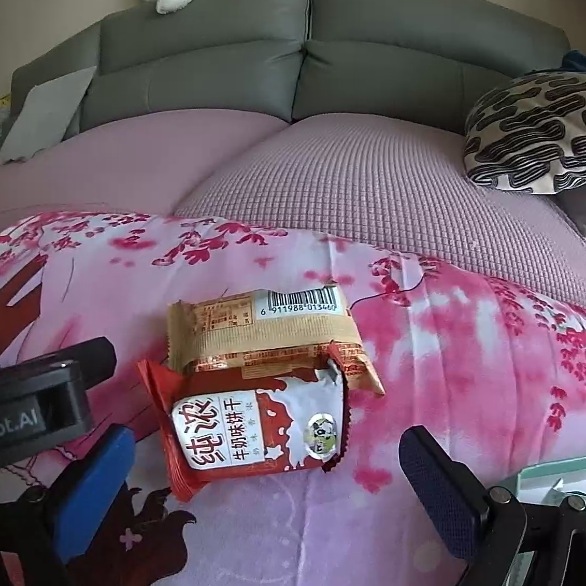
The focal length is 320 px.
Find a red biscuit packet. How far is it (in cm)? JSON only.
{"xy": [258, 429], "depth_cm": 11.3}
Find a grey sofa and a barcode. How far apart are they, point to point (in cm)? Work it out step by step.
Grey sofa: at (362, 70), depth ≈ 53.0 cm
Barcode: at (302, 301), depth ≈ 13.6 cm
Offset in the image plane ≈ 63.8 cm
Depth offset = 53.0 − 13.6 = 39.4 cm
Total distance = √(offset in the image plane² + depth offset²) = √(63.8² + 39.4²) = 75.0 cm
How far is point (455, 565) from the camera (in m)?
0.090
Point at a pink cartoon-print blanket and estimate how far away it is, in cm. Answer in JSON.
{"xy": [440, 361], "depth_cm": 15.5}
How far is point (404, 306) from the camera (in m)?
0.182
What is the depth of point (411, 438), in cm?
9.5
